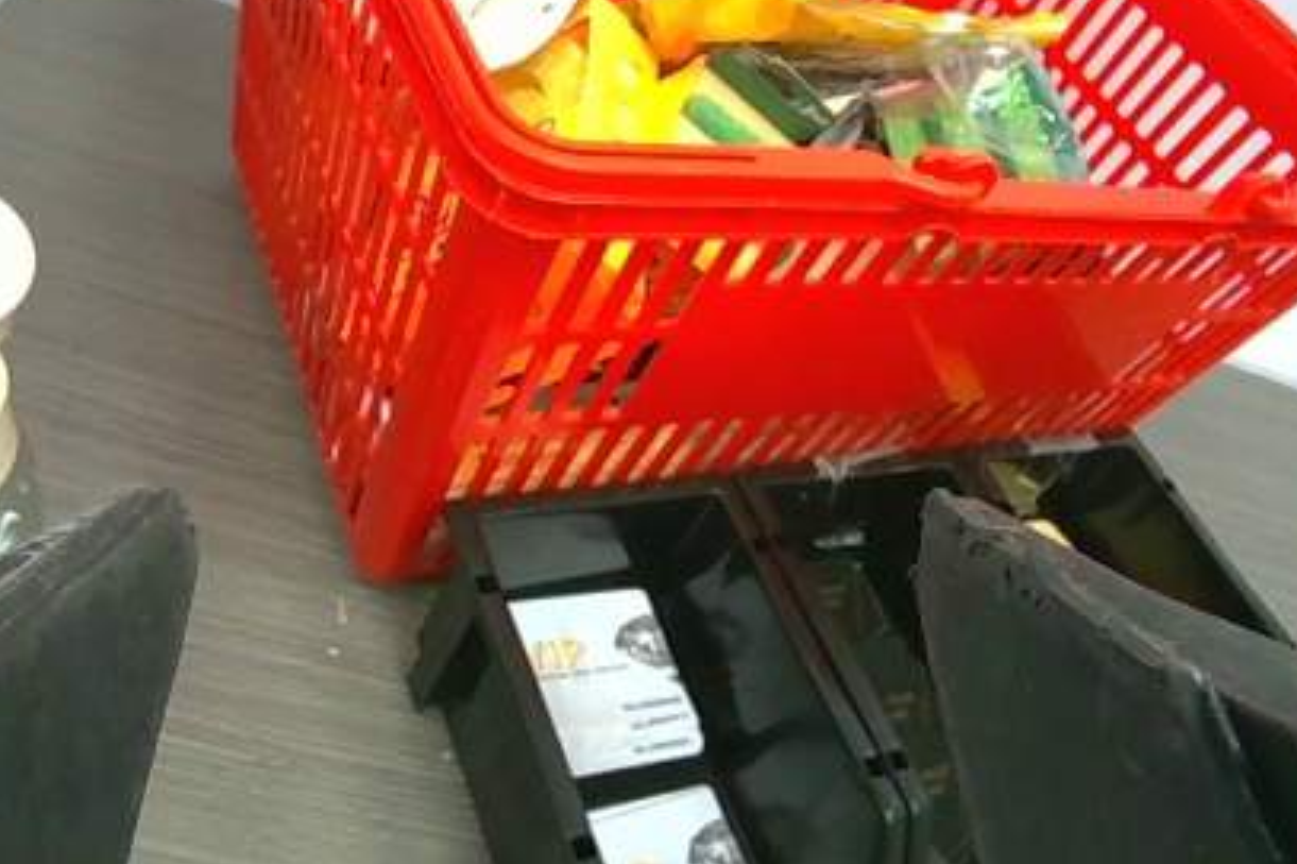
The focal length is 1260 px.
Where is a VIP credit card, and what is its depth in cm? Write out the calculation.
Location: (600, 661)
Endpoints: (577, 596), (642, 763)
Apparent size = √((642 - 577)² + (763 - 596)²) = 179 px
Physical size ≈ 6.7 cm
Depth = focal length · physical size / apparent size = 1260 · 6.7 / 179 = 47.2 cm
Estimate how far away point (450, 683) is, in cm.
43.3
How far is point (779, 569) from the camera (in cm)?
45.3
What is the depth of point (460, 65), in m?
0.311
